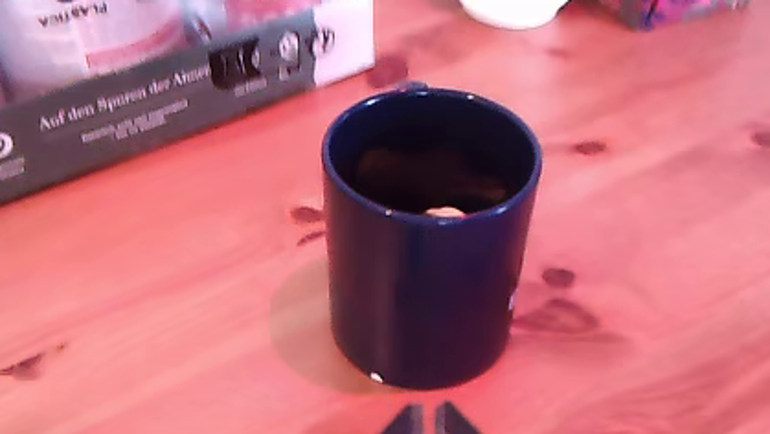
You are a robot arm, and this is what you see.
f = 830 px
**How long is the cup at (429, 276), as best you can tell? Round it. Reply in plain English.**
12 cm.

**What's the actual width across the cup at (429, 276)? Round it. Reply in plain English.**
Just about 8 cm.

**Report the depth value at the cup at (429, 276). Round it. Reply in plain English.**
It's roughly 30 cm from the lens.

